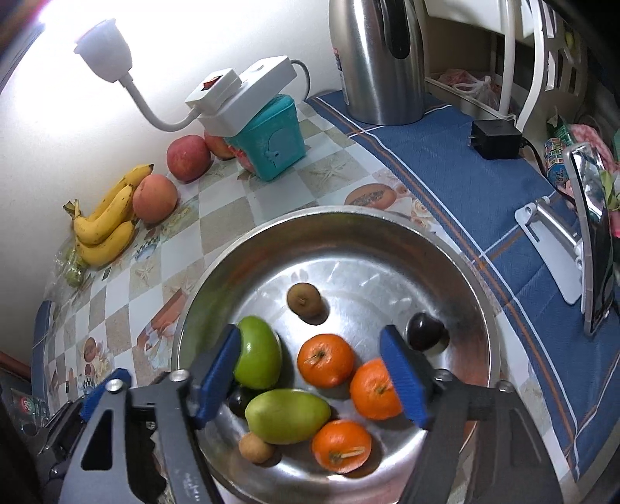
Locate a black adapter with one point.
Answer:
(496, 138)

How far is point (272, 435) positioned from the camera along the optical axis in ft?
0.394

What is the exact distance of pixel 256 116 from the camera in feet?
0.658

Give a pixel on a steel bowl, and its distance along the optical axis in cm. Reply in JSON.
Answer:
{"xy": [446, 248], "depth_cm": 14.5}

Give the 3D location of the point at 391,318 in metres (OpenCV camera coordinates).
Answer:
(0.061, 0.039, 0.167)

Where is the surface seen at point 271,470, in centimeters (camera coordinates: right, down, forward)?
(-2.7, 15.1, 12.7)

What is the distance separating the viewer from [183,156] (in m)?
0.290

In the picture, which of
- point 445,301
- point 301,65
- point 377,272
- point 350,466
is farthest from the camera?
point 301,65

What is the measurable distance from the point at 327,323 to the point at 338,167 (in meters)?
0.176

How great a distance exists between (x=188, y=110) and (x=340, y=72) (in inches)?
10.19

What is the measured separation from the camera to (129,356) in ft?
0.682

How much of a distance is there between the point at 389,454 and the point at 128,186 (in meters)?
0.450

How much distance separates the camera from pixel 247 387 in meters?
0.145

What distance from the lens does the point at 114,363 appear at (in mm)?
209

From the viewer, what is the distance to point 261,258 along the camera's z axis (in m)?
0.201

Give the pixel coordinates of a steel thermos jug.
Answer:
(378, 58)

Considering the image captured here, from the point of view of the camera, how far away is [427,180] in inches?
8.55

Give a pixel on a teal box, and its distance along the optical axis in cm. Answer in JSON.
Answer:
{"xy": [271, 140], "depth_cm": 23.1}

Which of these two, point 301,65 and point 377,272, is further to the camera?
point 301,65

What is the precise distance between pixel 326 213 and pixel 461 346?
14.3cm

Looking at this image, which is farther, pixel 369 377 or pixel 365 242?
pixel 365 242

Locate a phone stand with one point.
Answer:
[554, 248]
